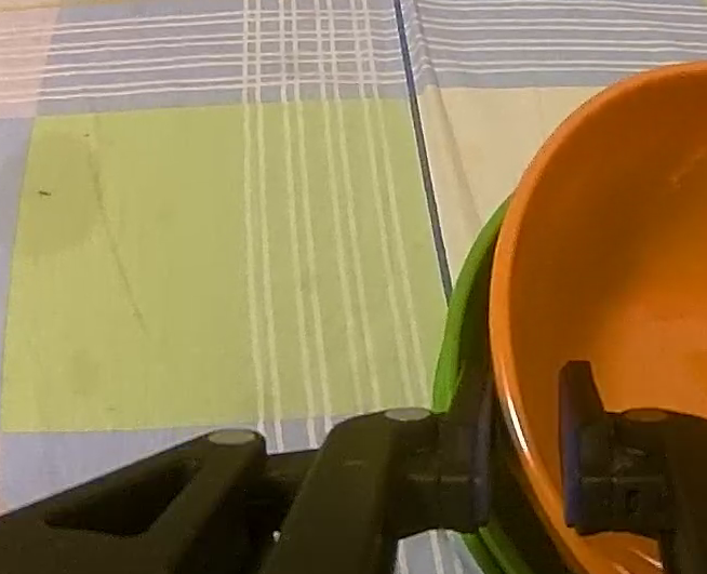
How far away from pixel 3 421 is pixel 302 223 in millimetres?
145

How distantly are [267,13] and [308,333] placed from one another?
0.174 m

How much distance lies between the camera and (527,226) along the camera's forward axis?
16.0 centimetres

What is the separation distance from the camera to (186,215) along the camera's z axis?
0.329 metres

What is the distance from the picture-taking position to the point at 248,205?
0.332 m

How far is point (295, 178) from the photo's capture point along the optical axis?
0.339 meters

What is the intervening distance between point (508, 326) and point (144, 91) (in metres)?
0.271

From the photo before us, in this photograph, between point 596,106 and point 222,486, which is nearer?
point 222,486

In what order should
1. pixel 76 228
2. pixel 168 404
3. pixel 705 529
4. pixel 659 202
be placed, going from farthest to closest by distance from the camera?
1. pixel 76 228
2. pixel 168 404
3. pixel 659 202
4. pixel 705 529

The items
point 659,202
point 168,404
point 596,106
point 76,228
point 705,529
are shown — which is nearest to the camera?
point 705,529

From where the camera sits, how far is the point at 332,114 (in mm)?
356

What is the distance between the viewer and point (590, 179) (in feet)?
0.595

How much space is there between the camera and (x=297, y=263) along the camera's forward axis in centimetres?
31.9

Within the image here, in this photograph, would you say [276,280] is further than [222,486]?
Yes

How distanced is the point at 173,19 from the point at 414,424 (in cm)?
32.7

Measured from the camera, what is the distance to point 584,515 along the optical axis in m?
0.100

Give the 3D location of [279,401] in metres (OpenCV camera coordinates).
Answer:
(-0.028, 0.042, 0.292)

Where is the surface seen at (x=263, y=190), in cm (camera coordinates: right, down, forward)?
(-3.8, -3.9, 33.6)

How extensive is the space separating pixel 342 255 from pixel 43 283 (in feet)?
0.404

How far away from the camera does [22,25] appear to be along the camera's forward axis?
0.380m

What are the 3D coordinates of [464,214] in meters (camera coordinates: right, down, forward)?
(0.045, -0.030, 0.329)

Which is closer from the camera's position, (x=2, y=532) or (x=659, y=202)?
(x=2, y=532)

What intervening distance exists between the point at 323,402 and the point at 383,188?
9.7 cm
